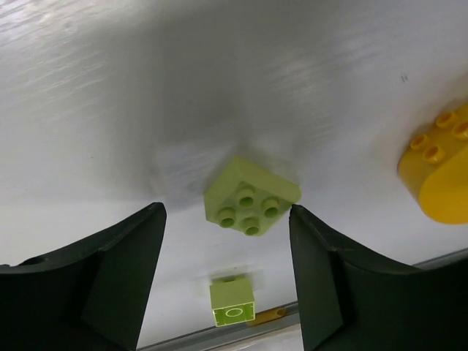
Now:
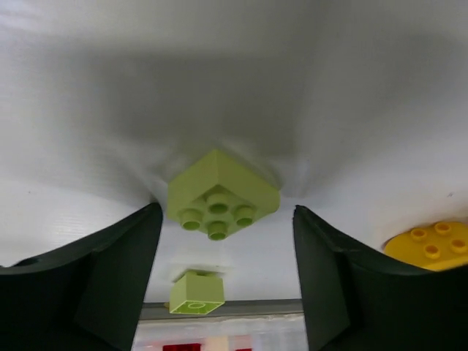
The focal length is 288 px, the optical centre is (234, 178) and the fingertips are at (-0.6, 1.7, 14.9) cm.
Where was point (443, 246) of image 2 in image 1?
[447, 139]
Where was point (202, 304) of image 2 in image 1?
[239, 310]
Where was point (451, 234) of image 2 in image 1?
[454, 121]
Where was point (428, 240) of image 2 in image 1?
[429, 143]
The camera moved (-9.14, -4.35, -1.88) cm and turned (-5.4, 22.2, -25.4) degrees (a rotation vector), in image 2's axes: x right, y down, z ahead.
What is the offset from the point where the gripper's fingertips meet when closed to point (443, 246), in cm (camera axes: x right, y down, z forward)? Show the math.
In image 1: (447, 139)
Lens distortion: small
Corrected for the turn = (447, 139) rotated by (5.4, -22.2, 25.4) degrees = (313, 178)
Parallax in x = 313 - 443 = -130 px
Pixels from centre = 313 - 234 = 79 px
Depth = (focal length · move right - pixels from centre · move ahead) / parallax = (288 · (-9.14) - 79 · (-1.88)) / (-130) = (-2632.32 - (-148.52)) / (-130) = -2483.8 / (-130) = 19.1 cm
Right of the camera ≈ 14.1 cm
Down from the camera ≈ 4.6 cm
From the fingertips = (right, down, depth) - fingertips = (14.1, 4.6, 19.1) - (-0.6, 1.7, 14.9) = (14.7, 2.9, 4.2) cm
Between the fingers? no
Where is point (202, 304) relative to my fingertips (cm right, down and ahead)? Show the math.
In image 1: (239, 310)
Lens distortion: small
Corrected for the turn = (239, 310) rotated by (5.4, -22.2, 25.4) degrees = (70, 254)
Parallax in x = 70 - 202 = -132 px
Pixels from centre = 70 - 234 = -164 px
Depth = (focal length · move right - pixels from centre · move ahead) / parallax = (288 · (-9.14) - (-164) · (-1.88)) / (-132) = (-2632.32 - 308.32) / (-132) = -2940.64 / (-132) = 22.3 cm
Right of the camera = (x - centre x) · depth / focal length = (202 - 234) · 22.3 / 288 = -2.5 cm
Down from the camera = (y - centre y) · depth / focal length = (304 - 178) · 22.3 / 288 = 9.8 cm
From the fingertips = (right, down, depth) - fingertips = (-2.5, 9.8, 22.3) - (-0.6, 1.7, 14.9) = (-1.9, 8.1, 7.4) cm
Between the fingers? no
